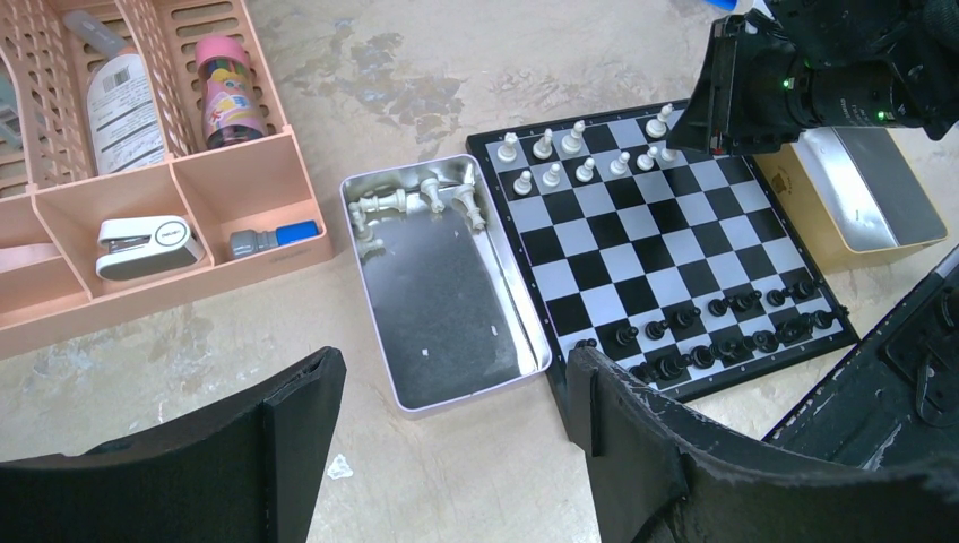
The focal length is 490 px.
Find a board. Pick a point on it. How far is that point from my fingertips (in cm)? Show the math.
Where the fingertips would meet: pixel (461, 358), depth ≈ 14.8 cm
Board: pixel (640, 243), depth ≈ 43.3 cm
Ahead = object depth − fingertip depth = 43.3 − 14.8 = 28.5 cm
Right of the fingertips ≈ 14.5 cm
Down from the fingertips ≈ -5.4 cm
Total distance = √(ahead² + right² + down²) = √(28.5² + 14.5² + (-5.4)²) = 32.4 cm
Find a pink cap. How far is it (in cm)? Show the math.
Pixel: (217, 45)
Edge pixels: (196, 50), (244, 51)
Apparent size = √((244 − 196)² + (51 − 50)²) = 48 px
Physical size ≈ 3.9 cm
Depth = focal length × physical size / apparent size = 490 × 3.9 / 48 = 39.8 cm
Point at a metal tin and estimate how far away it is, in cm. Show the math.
Pixel: (460, 334)
Edge pixels: (402, 167), (479, 394)
Apparent size = √((479 − 402)² + (394 − 167)²) = 240 px
Physical size ≈ 19.4 cm
Depth = focal length × physical size / apparent size = 490 × 19.4 / 240 = 39.6 cm
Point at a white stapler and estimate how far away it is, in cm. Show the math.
Pixel: (150, 243)
Edge pixels: (146, 218), (151, 274)
Apparent size = √((151 − 146)² + (274 − 218)²) = 56 px
Physical size ≈ 4.0 cm
Depth = focal length × physical size / apparent size = 490 × 4.0 / 56 = 35.0 cm
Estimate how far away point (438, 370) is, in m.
0.381
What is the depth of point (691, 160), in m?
0.478
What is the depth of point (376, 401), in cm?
36.8
